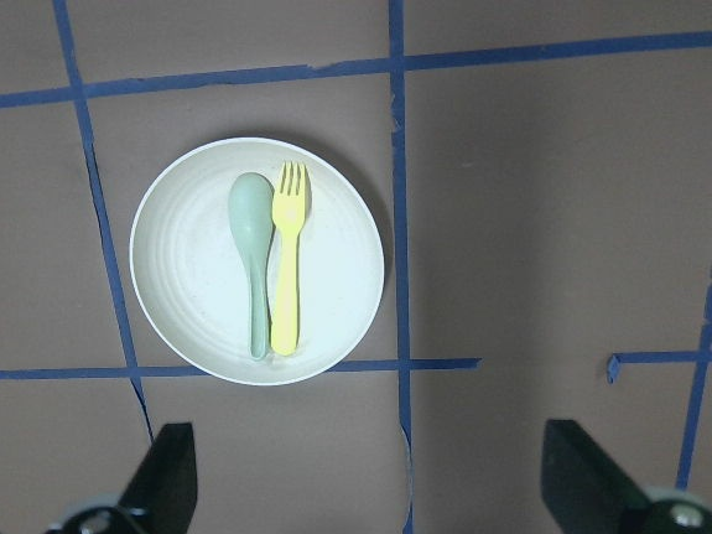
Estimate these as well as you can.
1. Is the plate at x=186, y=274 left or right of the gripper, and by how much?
About 13.5 cm to the left.
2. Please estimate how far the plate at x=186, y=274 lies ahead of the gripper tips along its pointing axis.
The plate at x=186, y=274: 32.4 cm.
